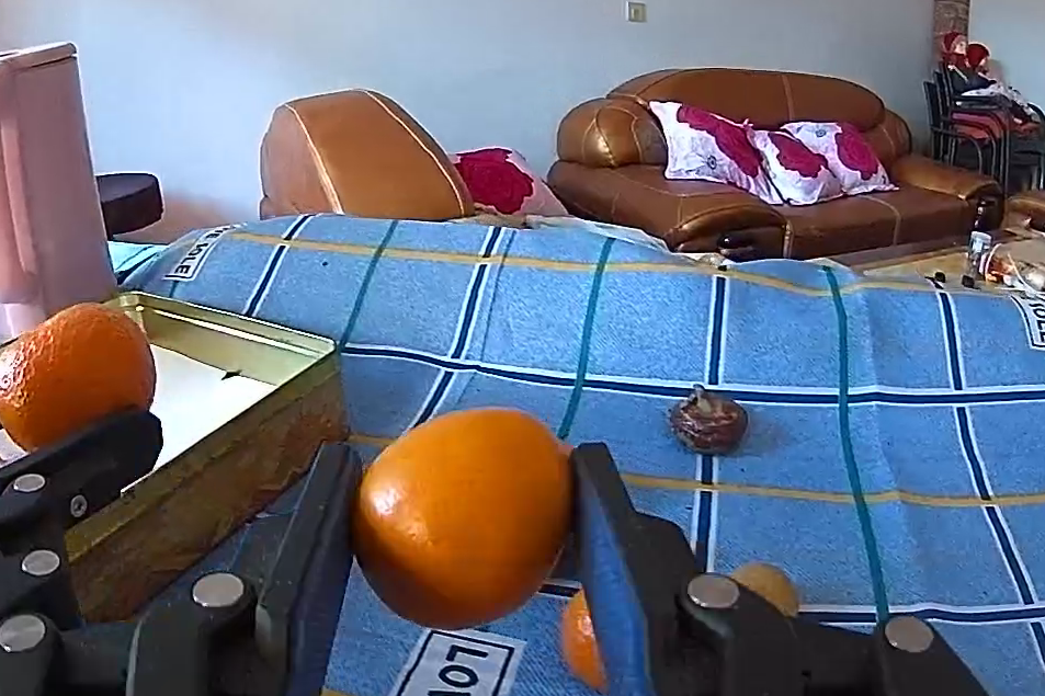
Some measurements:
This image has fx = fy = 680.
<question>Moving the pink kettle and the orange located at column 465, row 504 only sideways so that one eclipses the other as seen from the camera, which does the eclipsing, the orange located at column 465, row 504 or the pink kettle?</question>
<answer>the orange</answer>
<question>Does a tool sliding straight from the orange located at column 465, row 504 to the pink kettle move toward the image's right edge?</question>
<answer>no</answer>
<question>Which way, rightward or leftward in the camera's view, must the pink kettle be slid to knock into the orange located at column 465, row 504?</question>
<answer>rightward</answer>
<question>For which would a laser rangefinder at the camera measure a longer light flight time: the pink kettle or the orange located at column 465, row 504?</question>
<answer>the pink kettle</answer>
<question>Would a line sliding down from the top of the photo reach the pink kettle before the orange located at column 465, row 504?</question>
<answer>yes</answer>
